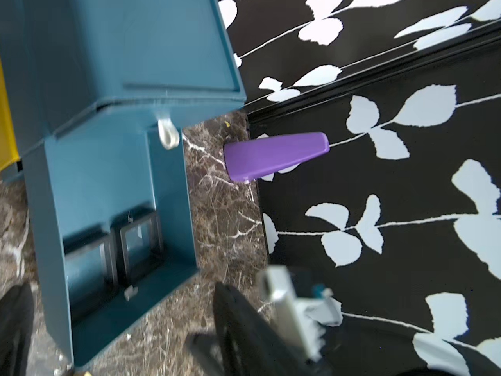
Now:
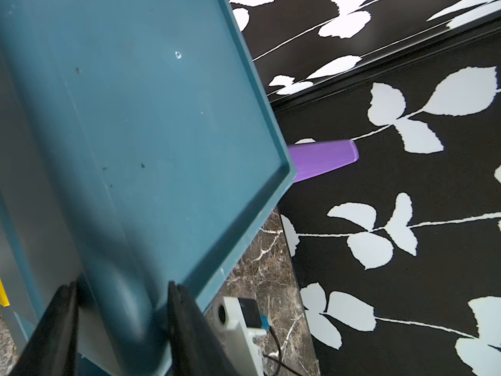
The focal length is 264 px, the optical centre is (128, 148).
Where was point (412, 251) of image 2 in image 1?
[378, 250]
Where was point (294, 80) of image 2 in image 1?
[282, 86]
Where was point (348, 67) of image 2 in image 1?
[330, 79]
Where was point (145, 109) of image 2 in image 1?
out of view
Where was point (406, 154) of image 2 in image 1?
[378, 160]
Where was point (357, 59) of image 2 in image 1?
[338, 71]
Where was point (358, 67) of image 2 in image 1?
[339, 80]
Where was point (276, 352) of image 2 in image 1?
hidden
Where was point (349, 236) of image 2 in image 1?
[323, 235]
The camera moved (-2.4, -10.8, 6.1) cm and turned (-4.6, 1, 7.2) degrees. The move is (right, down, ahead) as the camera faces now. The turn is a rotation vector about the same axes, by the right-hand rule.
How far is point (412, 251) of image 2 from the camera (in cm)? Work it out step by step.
Same point in image 1: (378, 250)
Lens distortion: small, but non-square pixels can throw off triangulation
Depth: about 54.5 cm
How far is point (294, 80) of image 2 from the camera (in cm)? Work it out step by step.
Same point in image 1: (282, 86)
Lens distortion: small
Without the rotation = (282, 86) rotated by (4.6, -1, -7.2) degrees = (269, 45)
Shift in y = 45 - 80 = -35 px
Pixels from centre = 45 - 148 = -103 px
Depth = (focal length * move down - pixels from centre * move ahead) / shift = (264 * (-10.8) - (-103) * 6.1) / (-35) = (-2851.2 - (-628.3)) / (-35) = -2222.9 / (-35) = 63.5 cm
